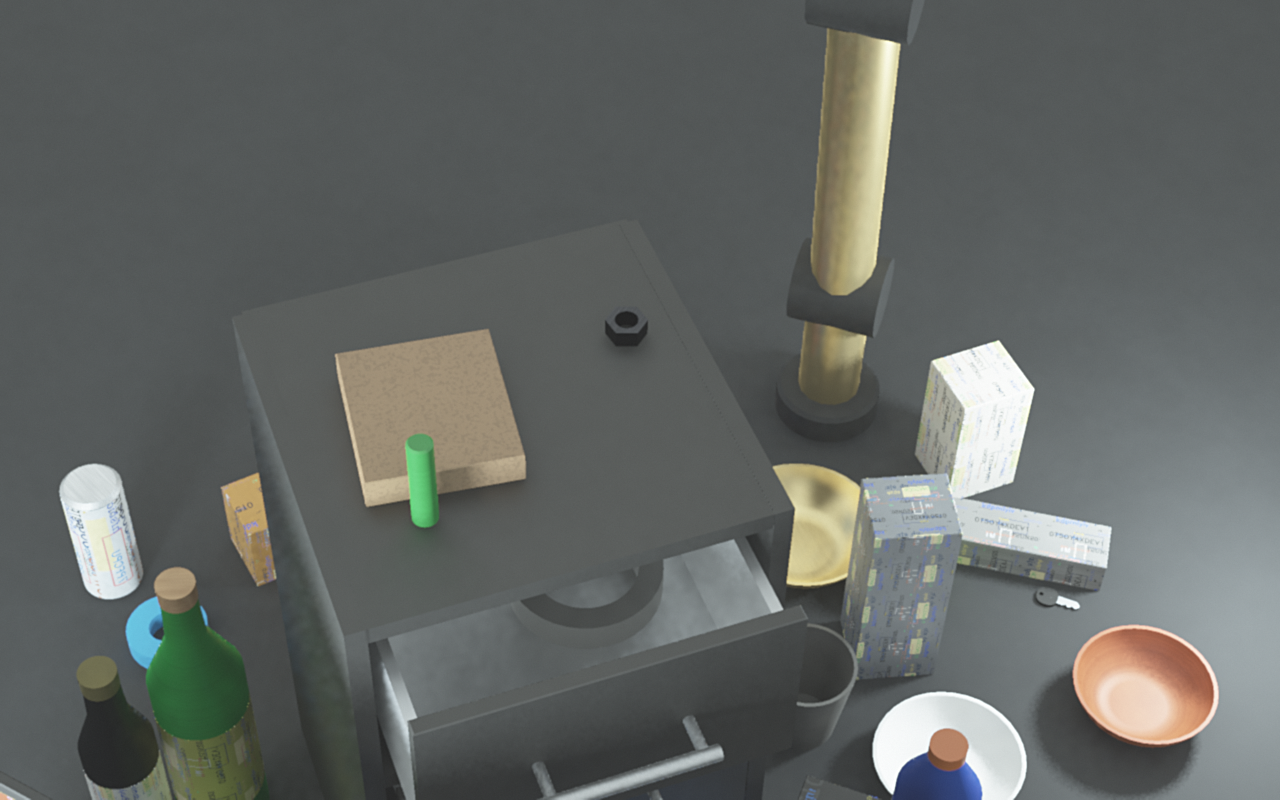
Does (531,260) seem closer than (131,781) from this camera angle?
Yes

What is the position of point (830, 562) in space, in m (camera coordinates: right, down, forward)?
(0.177, 0.151, 2.000)

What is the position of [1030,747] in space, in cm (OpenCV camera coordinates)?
(33.9, 30.2, 187.1)

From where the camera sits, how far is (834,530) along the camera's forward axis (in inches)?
79.72

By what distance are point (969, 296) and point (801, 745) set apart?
0.60 metres

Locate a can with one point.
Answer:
(101, 531)

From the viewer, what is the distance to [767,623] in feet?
4.42

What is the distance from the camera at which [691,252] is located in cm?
228.4

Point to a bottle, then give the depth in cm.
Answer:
(117, 739), 166.1 cm

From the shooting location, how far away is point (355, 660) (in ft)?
4.38

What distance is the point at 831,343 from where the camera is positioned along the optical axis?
79.95 inches

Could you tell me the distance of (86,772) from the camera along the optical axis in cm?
169.1

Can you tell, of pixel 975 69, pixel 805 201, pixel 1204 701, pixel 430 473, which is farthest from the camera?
pixel 975 69

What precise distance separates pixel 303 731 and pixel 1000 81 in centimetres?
115.3

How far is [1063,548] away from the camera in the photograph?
197.6 centimetres

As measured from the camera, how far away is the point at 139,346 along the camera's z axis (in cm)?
217.4

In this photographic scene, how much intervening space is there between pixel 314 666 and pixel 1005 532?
0.71 m

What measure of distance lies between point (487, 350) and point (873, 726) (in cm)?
62.1

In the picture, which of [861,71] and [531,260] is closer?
[531,260]
